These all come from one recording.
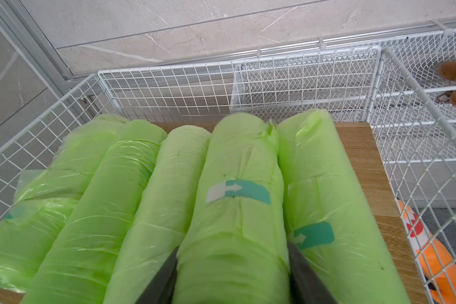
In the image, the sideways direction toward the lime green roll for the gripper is right.
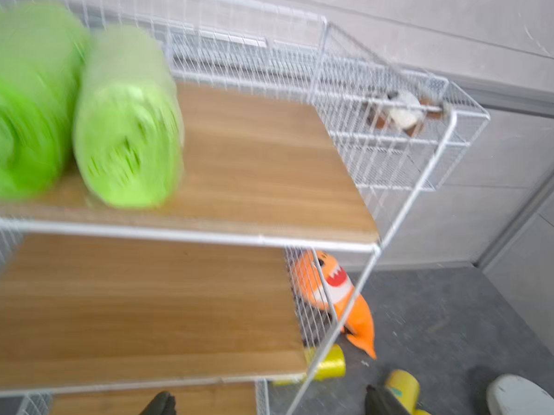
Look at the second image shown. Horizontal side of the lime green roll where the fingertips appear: right
